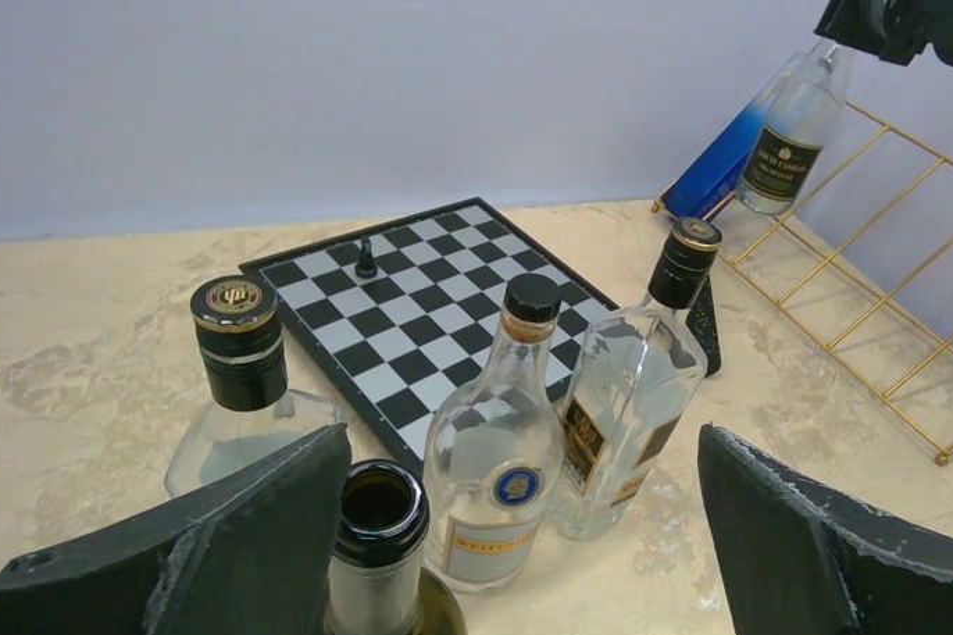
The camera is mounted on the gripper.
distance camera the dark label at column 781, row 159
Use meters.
approximately 0.69 meters
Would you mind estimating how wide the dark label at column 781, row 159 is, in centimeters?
approximately 7 centimeters
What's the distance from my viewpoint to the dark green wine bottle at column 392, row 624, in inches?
approximately 7 inches
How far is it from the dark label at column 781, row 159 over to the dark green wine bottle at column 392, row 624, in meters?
approximately 0.66 meters
